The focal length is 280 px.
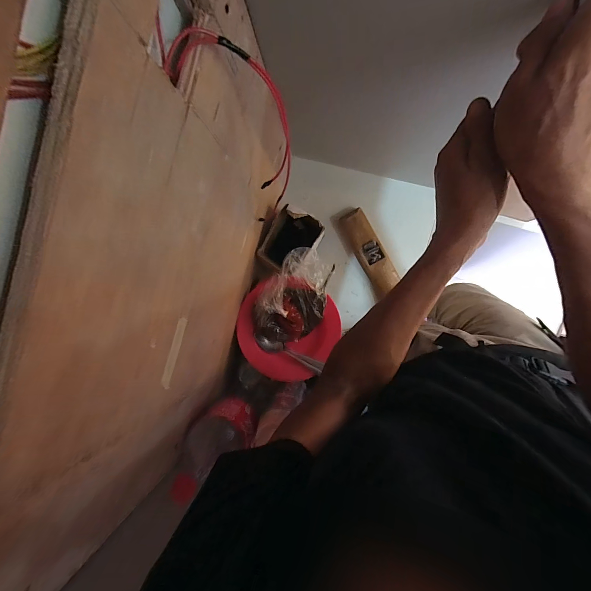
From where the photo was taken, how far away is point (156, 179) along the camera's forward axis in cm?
25.3

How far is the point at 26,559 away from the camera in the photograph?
0.234 metres

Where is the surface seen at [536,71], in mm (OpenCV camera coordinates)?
(188, -176, 220)

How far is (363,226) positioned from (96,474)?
1.925ft

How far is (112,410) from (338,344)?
0.277 metres

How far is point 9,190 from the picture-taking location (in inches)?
6.14

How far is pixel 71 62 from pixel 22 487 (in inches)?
11.71

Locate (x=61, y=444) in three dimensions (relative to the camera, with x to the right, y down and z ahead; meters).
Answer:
(-0.196, 0.124, 0.235)

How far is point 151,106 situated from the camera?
227 mm

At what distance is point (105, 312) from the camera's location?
24.0 cm

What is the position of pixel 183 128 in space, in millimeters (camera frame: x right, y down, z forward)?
(-107, -159, 269)

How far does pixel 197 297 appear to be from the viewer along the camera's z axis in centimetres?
39.2

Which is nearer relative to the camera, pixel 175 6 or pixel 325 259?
pixel 175 6

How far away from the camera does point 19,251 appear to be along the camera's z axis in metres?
0.175

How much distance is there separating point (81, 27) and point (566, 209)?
1.204ft

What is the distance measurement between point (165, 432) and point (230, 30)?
50.7 cm

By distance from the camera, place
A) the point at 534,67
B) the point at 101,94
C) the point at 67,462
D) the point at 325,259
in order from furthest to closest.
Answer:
the point at 325,259 > the point at 67,462 > the point at 534,67 > the point at 101,94

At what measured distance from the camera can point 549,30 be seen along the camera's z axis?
222 millimetres

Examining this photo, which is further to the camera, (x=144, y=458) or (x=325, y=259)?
(x=325, y=259)

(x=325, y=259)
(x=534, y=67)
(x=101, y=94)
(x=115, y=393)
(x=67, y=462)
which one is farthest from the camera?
(x=325, y=259)

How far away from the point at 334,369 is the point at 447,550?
7.98 inches

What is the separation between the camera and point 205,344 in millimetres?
471

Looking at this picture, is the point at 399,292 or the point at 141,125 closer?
the point at 141,125
